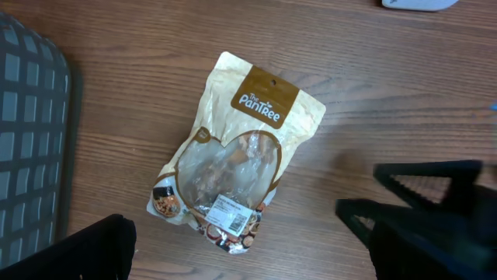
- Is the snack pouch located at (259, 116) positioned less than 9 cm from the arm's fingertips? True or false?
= False
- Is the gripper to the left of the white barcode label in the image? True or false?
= False
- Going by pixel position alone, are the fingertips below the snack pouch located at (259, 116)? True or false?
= True
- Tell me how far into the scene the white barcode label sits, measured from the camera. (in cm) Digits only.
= 30.8
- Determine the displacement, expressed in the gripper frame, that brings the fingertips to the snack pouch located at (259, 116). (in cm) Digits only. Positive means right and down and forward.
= (1.3, 3.6, 21.8)
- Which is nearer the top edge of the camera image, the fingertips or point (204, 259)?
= The fingertips
